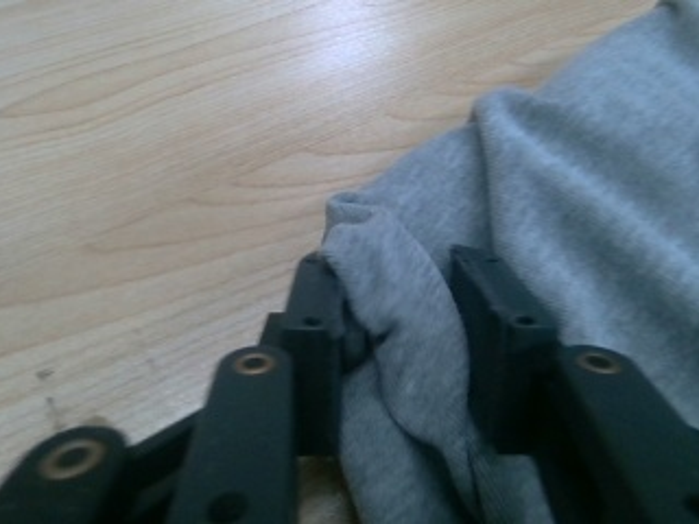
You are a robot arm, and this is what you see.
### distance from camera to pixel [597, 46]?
approximately 16.4 cm

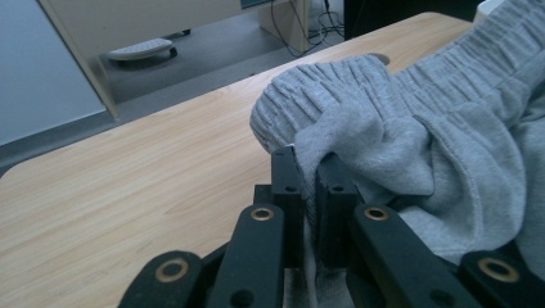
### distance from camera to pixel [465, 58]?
approximately 20.5 cm

